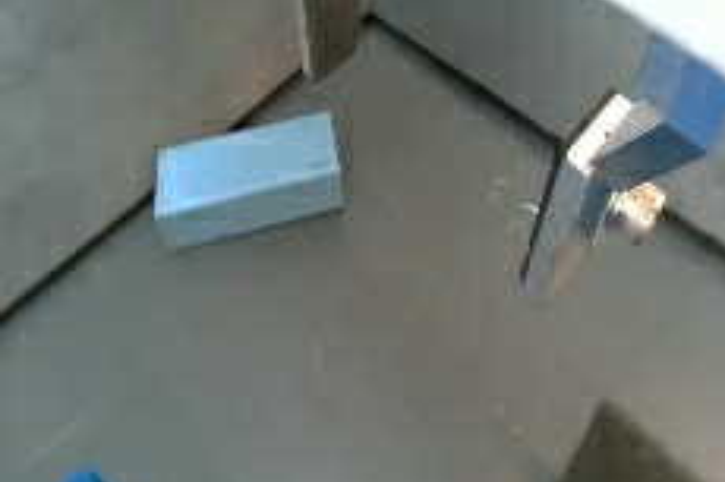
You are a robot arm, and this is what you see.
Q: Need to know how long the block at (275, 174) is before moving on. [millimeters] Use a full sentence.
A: The longest measurement of the block at (275, 174) is around 99 mm.
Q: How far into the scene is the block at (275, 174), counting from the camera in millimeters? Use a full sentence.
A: The block at (275, 174) appears at a camera distance of 272 mm.
